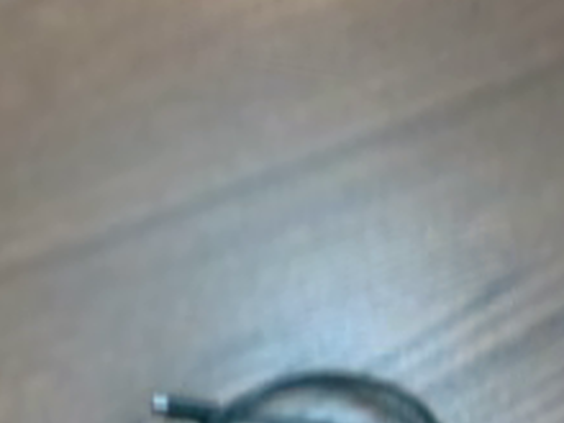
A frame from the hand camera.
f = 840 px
From this vantage point, how far off is the spot at pixel 75,365?
A) 566 mm
B) 379 mm
B
Distance of the spot at pixel 442,190 from the lens?
A) 703 mm
B) 421 mm
C) 1173 mm
D) 252 mm
B
If I'm looking through this camera, how far away is the spot at pixel 226,216?
A) 263 mm
B) 410 mm
B
I want to know how far the spot at pixel 93,365 is from the camera.
A) 187 mm
B) 380 mm
C) 772 mm
B
